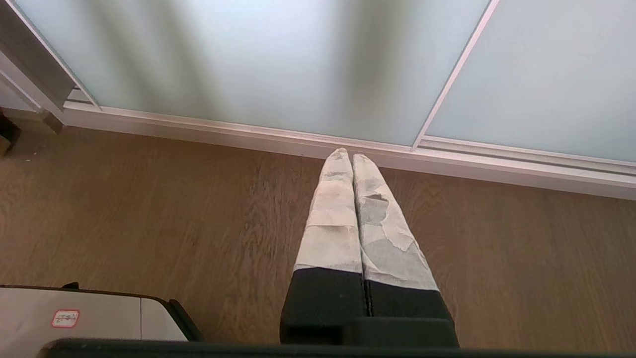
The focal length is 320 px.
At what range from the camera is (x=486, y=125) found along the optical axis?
715 millimetres

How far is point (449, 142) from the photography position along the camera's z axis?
2.572 ft

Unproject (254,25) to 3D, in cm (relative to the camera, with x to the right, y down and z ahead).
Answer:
(-11.4, -27.2, 55.6)

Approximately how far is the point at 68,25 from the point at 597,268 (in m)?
1.31

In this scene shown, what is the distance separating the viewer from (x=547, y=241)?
830mm

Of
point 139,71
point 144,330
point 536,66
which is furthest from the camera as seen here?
point 139,71

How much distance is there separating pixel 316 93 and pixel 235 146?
0.31m

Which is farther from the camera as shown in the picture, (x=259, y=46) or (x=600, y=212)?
(x=600, y=212)

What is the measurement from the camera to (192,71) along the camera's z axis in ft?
2.21

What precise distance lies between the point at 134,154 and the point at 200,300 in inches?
17.18

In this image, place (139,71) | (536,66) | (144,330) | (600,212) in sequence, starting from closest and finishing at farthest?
(144,330), (536,66), (139,71), (600,212)

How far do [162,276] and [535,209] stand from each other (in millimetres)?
975

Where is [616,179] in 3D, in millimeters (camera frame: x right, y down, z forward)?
(784, -6, 832)

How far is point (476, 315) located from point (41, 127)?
47.27 inches

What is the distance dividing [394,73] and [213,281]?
58.6cm

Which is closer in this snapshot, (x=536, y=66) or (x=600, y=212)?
(x=536, y=66)

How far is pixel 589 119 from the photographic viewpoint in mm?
669

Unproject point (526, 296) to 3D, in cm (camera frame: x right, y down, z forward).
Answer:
(49.6, 27.5, 75.9)

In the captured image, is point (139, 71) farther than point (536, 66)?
Yes

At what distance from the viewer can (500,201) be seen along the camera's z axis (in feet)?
2.89

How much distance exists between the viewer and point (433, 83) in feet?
2.04

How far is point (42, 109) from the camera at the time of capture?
817mm

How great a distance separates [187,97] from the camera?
29.57 inches
